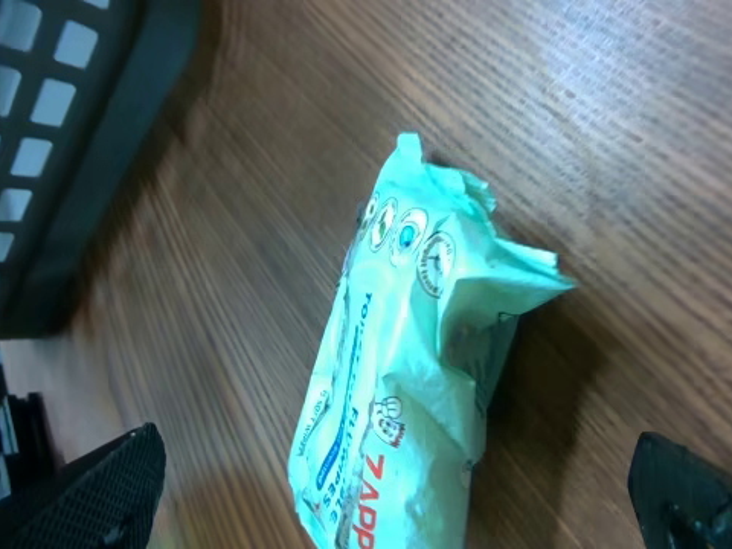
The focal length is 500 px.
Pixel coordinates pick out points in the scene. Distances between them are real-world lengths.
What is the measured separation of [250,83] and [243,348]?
122mm

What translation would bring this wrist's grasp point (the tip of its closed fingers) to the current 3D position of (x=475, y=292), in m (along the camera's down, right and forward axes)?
(-0.031, 0.016, 0.001)

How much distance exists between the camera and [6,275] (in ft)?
1.066

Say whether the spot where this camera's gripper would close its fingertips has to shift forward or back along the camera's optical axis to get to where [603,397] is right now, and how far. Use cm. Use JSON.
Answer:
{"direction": "forward", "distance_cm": 2.9}

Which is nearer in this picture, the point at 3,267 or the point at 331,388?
the point at 331,388

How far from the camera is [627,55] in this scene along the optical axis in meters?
0.125

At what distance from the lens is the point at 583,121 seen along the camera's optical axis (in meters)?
0.131

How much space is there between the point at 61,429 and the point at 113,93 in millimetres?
242

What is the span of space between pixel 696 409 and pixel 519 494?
0.053 meters

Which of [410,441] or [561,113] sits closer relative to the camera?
[410,441]

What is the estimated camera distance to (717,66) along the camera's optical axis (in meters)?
0.111

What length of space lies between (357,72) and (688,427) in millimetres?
158

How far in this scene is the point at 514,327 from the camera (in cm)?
13.7

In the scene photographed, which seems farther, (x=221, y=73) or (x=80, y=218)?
(x=80, y=218)

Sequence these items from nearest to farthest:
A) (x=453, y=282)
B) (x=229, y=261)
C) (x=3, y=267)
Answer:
(x=453, y=282), (x=229, y=261), (x=3, y=267)

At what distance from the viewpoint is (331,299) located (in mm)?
189

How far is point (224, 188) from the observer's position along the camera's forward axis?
24.1 centimetres

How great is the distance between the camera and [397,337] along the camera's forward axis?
0.348ft

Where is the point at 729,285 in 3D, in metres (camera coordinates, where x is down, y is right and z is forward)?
(0.003, 0.083, 0.107)

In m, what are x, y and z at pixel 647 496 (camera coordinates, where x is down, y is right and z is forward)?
(0.040, 0.051, 0.085)

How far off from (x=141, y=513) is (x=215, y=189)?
0.179 metres

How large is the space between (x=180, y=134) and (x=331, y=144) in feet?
0.386

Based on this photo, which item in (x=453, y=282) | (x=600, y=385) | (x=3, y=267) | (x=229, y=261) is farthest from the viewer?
(x=3, y=267)

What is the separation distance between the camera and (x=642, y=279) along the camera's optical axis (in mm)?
119

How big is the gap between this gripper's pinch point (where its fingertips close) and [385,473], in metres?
0.016

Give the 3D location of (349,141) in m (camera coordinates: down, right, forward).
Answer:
(-0.051, -0.006, 0.189)

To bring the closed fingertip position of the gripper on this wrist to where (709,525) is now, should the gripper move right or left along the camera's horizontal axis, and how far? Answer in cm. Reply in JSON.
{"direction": "right", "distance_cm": 4.4}
